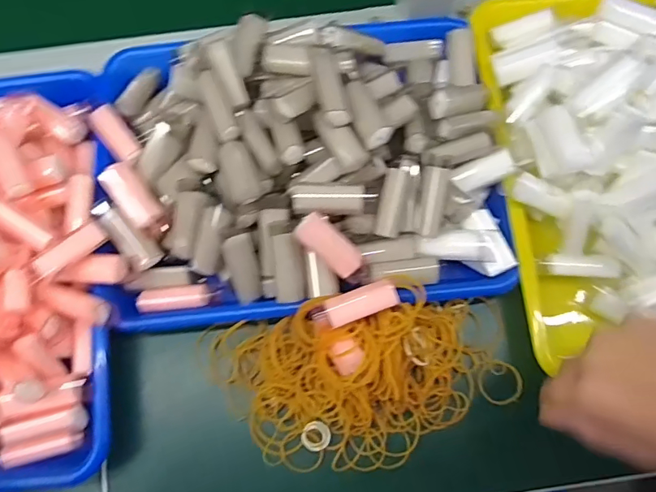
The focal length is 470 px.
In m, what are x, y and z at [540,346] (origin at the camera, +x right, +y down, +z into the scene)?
(0.155, 0.074, 0.335)

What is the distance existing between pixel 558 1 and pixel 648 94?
0.413 feet

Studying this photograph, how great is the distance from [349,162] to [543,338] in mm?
191

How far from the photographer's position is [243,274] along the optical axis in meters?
0.354

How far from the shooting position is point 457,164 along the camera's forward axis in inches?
14.54

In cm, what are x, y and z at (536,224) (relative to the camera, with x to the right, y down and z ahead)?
(17.3, -1.7, 38.8)

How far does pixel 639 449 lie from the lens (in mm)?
246

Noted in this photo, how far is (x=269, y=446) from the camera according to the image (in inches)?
13.72

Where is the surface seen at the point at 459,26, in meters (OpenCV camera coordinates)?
(0.113, -0.187, 0.419)

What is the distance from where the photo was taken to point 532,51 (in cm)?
39.0

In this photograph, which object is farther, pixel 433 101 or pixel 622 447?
pixel 433 101

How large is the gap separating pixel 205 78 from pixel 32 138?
0.513 ft

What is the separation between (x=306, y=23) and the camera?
41.2cm

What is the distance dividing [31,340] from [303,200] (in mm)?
220

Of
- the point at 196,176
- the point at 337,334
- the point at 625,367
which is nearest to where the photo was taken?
the point at 625,367

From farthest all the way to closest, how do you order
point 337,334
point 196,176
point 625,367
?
1. point 196,176
2. point 337,334
3. point 625,367

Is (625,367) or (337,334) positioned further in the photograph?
(337,334)

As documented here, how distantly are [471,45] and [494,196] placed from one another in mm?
133

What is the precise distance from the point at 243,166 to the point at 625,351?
27.4 cm

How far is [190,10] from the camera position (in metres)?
1.142

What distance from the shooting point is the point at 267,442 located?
1.146 feet

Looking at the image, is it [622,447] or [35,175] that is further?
[35,175]

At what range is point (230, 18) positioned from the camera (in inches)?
46.02
